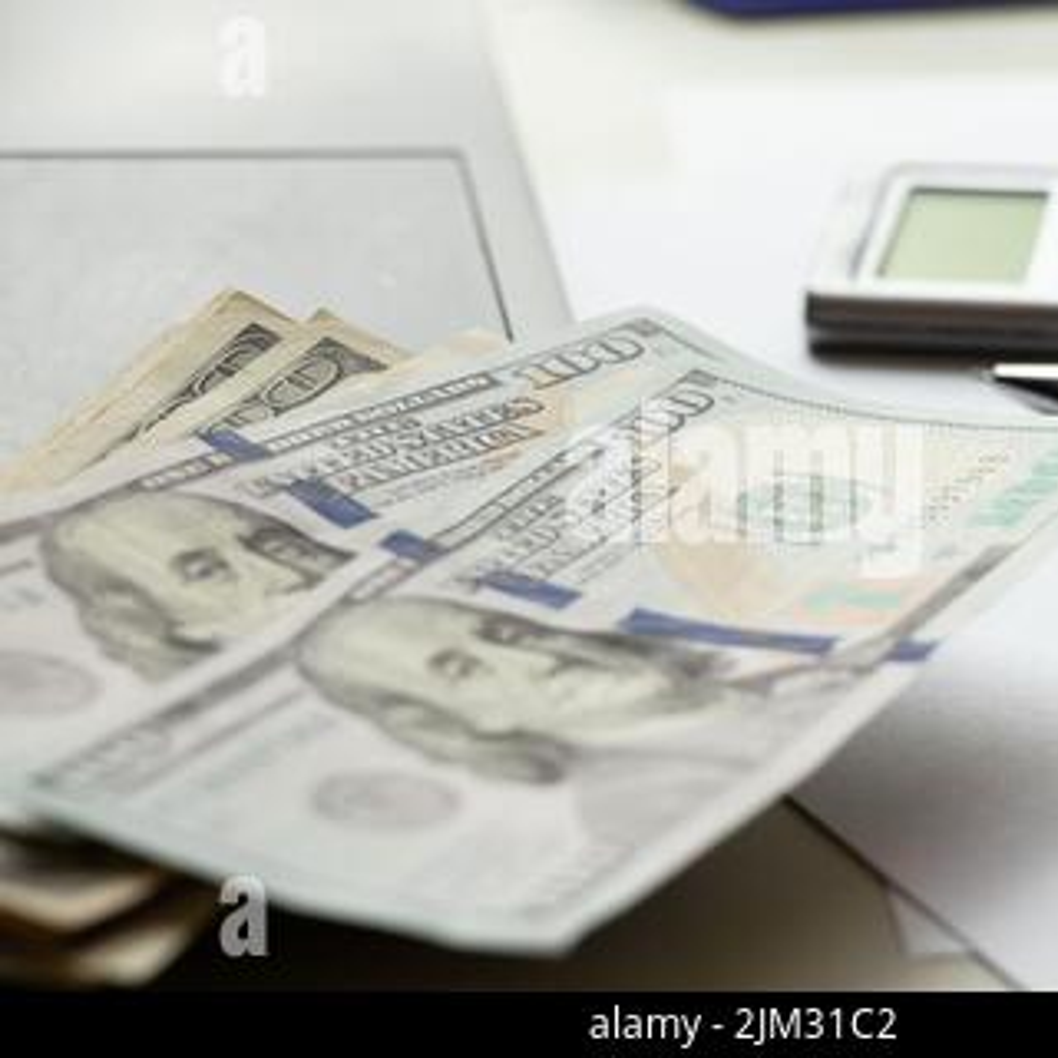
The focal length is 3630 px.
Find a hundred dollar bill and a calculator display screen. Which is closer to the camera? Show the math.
Hundred dollar bill: pixel (593, 656), depth ≈ 48.8 cm
Calculator display screen: pixel (963, 236), depth ≈ 64.4 cm
Comparison: 48.8 < 64.4
Closer: hundred dollar bill
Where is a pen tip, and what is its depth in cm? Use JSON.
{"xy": [1046, 381], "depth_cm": 58.6}
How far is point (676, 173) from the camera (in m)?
0.700
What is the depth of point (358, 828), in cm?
45.0
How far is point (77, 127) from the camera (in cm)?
69.8
